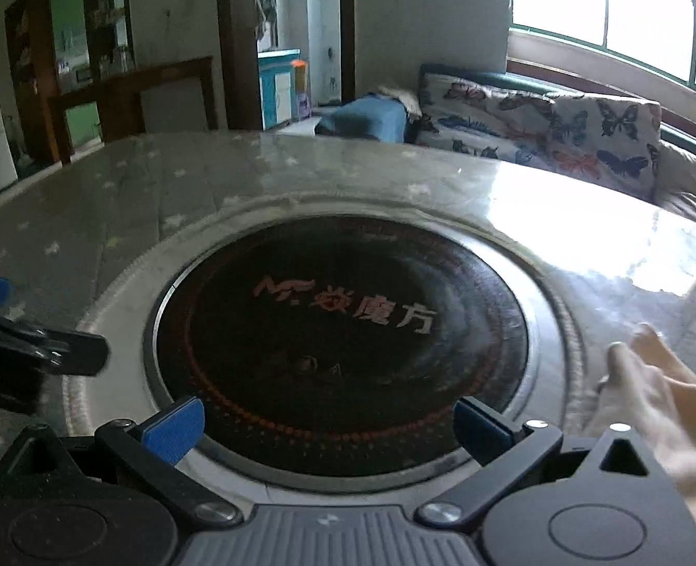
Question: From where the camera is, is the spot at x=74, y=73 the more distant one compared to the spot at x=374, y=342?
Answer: Yes.

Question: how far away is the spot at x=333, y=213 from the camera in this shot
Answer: 320 mm.

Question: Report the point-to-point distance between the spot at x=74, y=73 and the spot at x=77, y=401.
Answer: 4919 mm.

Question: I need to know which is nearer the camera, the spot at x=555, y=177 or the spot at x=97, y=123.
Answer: The spot at x=555, y=177.

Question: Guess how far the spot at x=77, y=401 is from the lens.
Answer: 155 mm.

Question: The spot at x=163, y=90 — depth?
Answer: 2131 mm.

